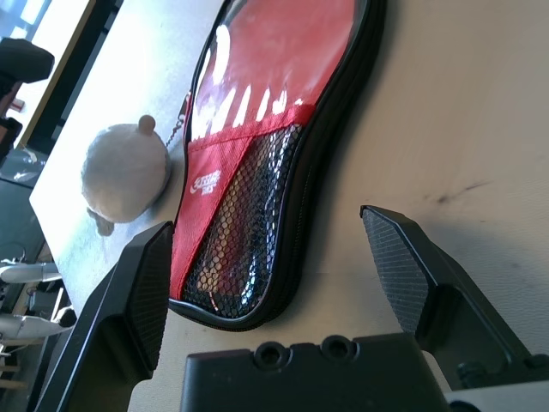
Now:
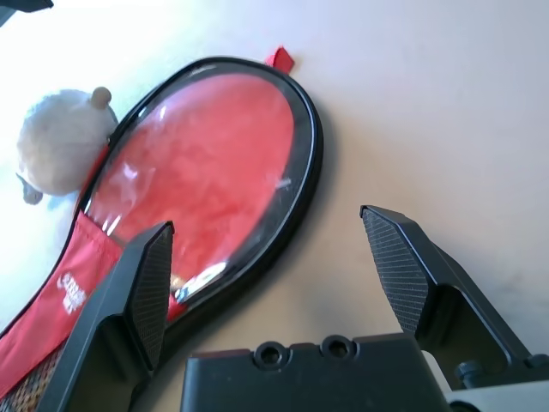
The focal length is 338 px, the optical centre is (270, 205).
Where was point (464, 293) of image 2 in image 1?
on the gripper
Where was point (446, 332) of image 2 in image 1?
on the gripper
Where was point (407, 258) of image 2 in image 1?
on the gripper
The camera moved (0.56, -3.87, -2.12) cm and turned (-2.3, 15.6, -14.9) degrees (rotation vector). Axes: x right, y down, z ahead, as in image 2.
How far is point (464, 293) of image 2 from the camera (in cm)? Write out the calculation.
In image 1: it moves with the camera, so can't triangulate
Depth by eye: about 7.8 cm
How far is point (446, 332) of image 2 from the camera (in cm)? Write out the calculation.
In image 1: it moves with the camera, so can't triangulate
Depth by eye: about 8.7 cm
